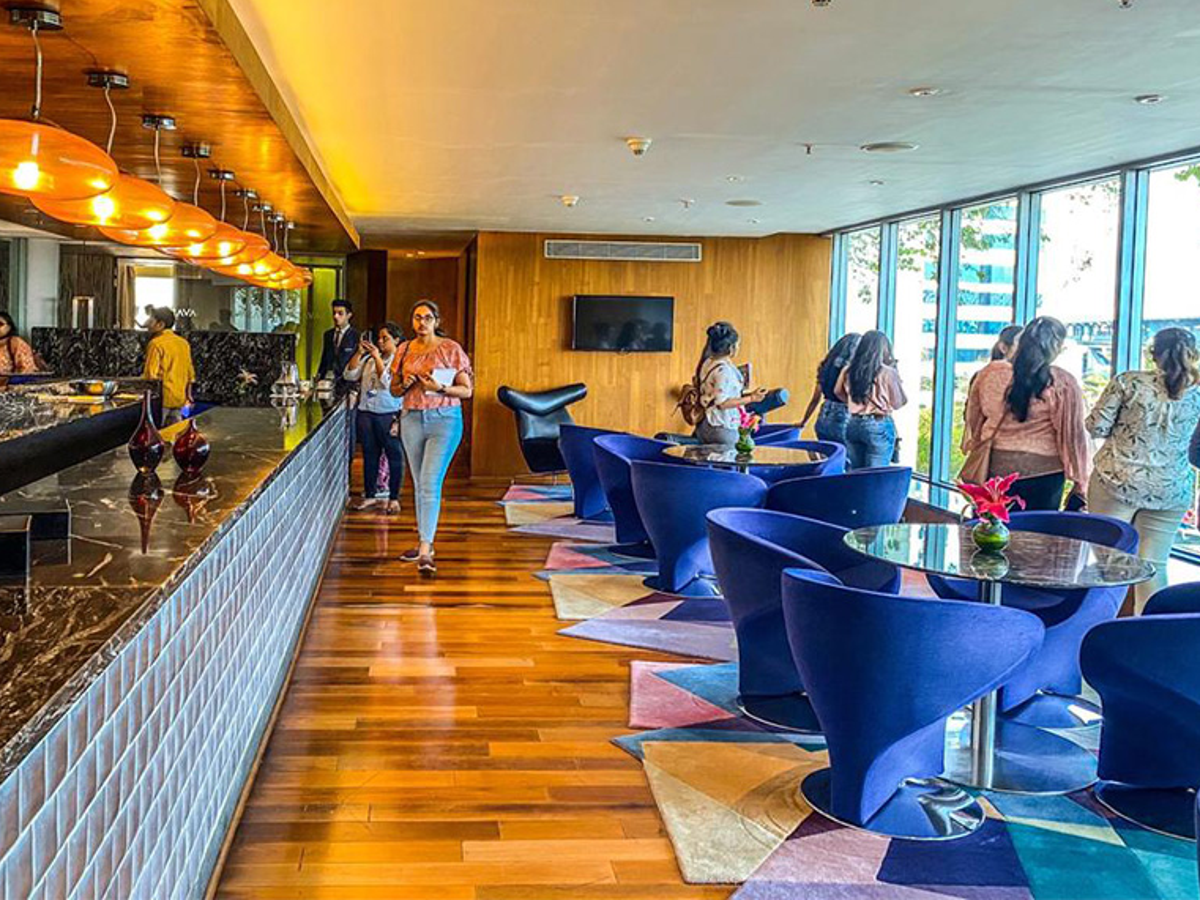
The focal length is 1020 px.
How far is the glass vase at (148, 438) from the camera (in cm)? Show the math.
Endpoints: (152, 393), (129, 458)
True span ≈ 23.3 cm
Span in pixels = √((152 - 129)² + (458 - 393)²) = 69 px
Depth = focal length × true span / span in pixels = 1020 × 23.3 / 69 = 344.4 cm
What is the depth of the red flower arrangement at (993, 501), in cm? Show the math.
Endpoints: (965, 499), (1019, 499)
True span ≈ 18.5 cm
Span in pixels = 1019 - 965 = 54 px
Depth = focal length × true span / span in pixels = 1020 × 18.5 / 54 = 349.4 cm
